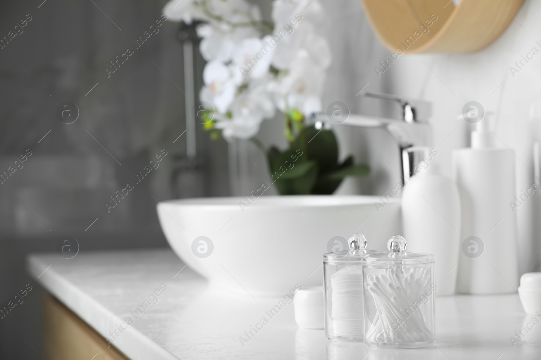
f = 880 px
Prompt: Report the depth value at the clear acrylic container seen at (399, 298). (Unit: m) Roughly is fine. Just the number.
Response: 0.86

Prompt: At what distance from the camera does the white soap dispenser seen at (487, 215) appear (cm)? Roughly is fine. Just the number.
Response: 109

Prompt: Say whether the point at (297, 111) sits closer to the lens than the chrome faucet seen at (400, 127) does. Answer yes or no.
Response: No.

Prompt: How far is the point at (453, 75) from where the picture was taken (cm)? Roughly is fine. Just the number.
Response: 125

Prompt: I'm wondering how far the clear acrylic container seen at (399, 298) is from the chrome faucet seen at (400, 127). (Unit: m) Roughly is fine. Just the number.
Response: 0.41

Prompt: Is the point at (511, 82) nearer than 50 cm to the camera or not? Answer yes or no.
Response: No.

